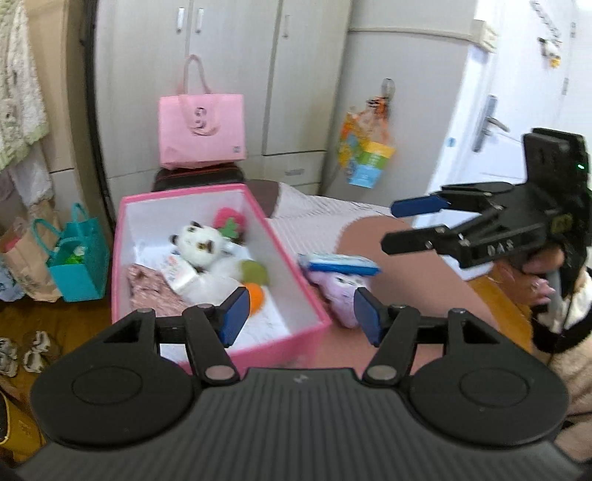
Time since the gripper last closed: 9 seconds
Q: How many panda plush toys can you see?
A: One
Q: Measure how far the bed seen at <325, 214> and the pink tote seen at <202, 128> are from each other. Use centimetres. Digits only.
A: 58.5
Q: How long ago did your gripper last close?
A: 9 seconds ago
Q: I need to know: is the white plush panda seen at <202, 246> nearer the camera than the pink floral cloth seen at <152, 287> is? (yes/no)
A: No
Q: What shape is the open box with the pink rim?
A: The open box is rectangular.
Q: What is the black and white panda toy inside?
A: A pink-edged box
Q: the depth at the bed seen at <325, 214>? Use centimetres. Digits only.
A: 61.5
